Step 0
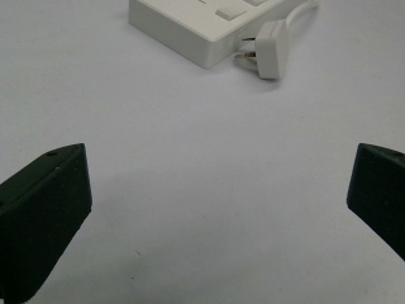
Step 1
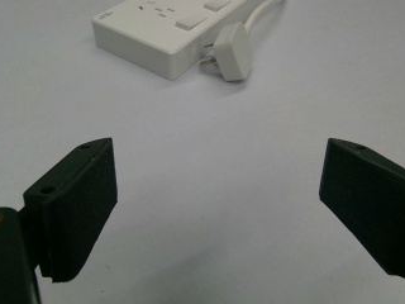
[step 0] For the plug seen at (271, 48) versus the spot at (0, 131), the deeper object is the plug seen at (271, 48).
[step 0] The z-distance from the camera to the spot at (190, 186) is 5.8 inches.
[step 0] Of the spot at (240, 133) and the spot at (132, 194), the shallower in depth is the spot at (132, 194).
